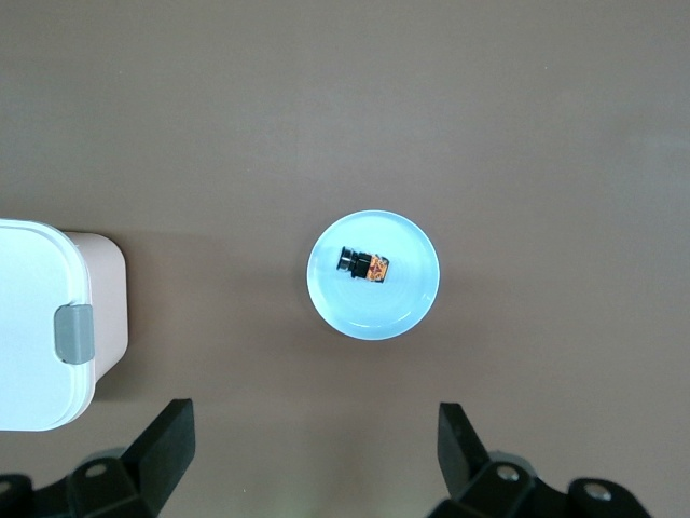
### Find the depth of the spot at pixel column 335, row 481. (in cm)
approx. 65 cm

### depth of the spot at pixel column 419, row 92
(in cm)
approx. 56 cm

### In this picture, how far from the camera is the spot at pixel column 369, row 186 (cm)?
approx. 58 cm

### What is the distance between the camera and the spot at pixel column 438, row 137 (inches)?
approx. 22 in

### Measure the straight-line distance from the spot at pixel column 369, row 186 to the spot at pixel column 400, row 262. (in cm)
approx. 12 cm

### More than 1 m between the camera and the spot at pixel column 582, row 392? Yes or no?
no

